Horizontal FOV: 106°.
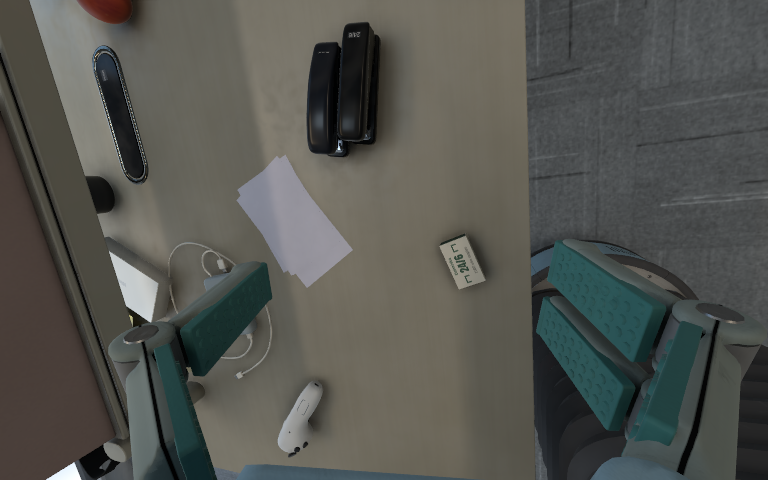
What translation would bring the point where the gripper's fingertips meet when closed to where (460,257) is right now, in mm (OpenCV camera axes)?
(86, 2, 231)

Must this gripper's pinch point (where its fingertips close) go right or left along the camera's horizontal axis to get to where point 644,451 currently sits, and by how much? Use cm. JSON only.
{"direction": "right", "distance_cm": 3.1}

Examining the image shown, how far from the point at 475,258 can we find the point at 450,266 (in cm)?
3.2

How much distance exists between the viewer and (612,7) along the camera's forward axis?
0.842m

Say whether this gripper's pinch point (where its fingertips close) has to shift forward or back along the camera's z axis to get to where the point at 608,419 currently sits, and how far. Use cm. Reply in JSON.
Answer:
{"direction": "back", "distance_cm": 4.2}

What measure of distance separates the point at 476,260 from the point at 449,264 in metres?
0.033

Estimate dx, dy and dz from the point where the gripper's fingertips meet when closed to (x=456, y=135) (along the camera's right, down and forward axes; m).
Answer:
(0.078, -0.144, 0.217)

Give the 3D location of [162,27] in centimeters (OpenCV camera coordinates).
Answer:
(-32.6, -31.2, 42.8)

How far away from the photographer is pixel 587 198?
3.168 ft

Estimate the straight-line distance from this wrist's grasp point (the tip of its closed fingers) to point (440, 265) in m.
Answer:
0.267

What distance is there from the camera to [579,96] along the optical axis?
91.1 centimetres

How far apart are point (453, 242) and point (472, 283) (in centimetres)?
5.7

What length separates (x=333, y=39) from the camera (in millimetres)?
362

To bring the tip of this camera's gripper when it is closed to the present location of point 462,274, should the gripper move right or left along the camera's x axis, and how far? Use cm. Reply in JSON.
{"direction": "right", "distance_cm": 9.0}

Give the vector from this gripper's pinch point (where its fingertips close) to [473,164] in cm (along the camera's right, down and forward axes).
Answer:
(9.8, -10.9, 21.9)

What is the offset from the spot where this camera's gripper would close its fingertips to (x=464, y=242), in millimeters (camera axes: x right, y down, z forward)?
(89, -16, 225)

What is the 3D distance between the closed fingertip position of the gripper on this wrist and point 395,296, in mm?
294

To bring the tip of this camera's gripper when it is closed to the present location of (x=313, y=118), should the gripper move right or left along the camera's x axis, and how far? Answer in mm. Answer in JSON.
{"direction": "left", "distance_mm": 88}

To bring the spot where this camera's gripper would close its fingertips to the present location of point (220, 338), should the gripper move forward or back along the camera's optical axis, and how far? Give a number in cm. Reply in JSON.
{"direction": "back", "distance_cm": 3.1}

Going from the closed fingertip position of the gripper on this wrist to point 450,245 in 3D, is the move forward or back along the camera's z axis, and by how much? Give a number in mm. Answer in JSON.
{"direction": "forward", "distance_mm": 231}
